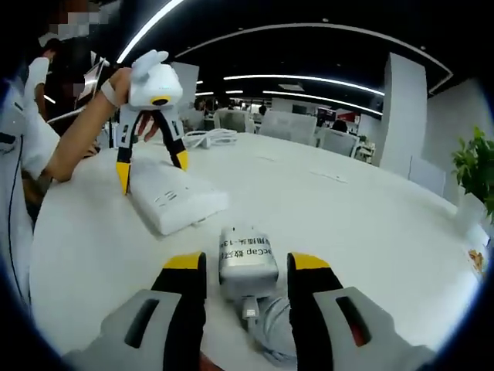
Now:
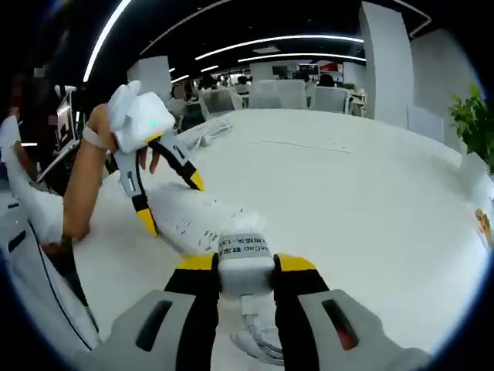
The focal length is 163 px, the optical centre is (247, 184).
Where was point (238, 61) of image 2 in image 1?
[262, 92]
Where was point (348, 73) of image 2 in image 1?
[363, 125]
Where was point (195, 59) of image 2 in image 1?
[224, 78]
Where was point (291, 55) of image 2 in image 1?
[313, 97]
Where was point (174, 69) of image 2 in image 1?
[201, 82]
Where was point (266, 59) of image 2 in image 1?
[289, 96]
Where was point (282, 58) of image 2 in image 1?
[304, 99]
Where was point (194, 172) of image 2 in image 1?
[182, 151]
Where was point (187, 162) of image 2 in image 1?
[179, 139]
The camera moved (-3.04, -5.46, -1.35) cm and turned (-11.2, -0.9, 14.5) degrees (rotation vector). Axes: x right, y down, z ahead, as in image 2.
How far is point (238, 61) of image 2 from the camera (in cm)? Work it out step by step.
Same point in image 1: (262, 92)
Lens distortion: too large to triangulate
Depth by eye ≈ 406.2 cm
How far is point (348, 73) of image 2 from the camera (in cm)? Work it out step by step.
Same point in image 1: (363, 125)
Lens distortion: too large to triangulate
Depth by eye ≈ 329.2 cm
